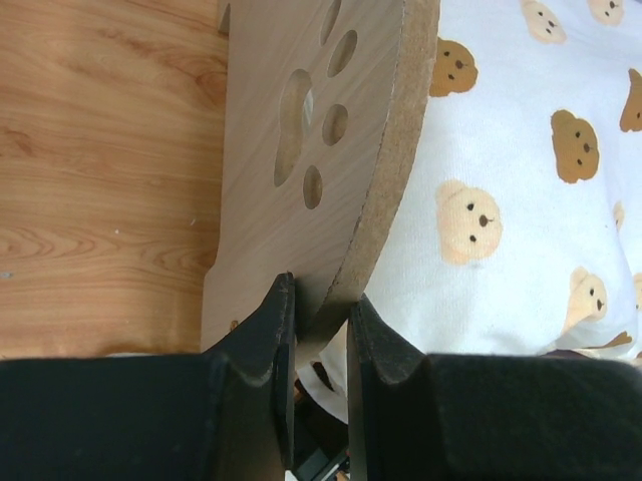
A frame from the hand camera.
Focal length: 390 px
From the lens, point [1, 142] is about 0.31 metres away.
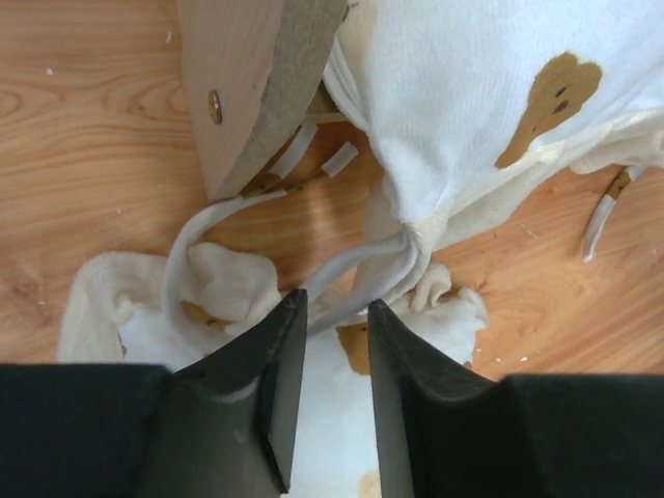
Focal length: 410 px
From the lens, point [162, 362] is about 0.18 metres away.
